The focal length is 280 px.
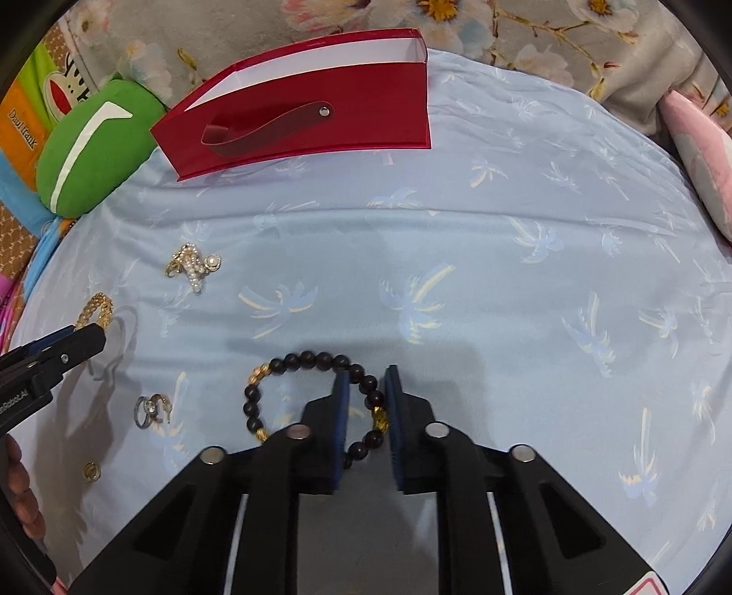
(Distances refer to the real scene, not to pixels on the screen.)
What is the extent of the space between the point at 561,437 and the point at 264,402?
5.67 inches

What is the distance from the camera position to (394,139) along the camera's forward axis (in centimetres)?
24.4

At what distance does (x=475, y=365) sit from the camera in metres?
0.126

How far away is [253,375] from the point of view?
0.132 meters

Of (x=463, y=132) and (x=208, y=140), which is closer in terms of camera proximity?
(x=208, y=140)

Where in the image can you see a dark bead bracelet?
[293,361]

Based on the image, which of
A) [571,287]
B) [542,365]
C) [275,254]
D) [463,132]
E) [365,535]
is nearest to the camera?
[365,535]

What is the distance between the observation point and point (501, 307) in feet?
0.462

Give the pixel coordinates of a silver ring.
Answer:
(146, 412)

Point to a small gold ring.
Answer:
(92, 471)

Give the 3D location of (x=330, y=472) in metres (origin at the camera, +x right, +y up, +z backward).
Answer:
(-0.010, -0.044, -0.067)

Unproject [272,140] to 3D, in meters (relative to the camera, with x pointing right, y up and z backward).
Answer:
(-0.094, 0.166, -0.236)

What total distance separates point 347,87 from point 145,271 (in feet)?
0.789

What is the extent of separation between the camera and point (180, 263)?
185mm

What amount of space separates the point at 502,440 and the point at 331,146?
0.940 feet

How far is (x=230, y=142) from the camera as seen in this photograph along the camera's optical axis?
0.215m

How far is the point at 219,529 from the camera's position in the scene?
1.79 inches

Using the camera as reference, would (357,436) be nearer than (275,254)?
Yes

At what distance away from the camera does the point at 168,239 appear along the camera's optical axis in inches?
8.27

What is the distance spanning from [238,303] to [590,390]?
0.206m
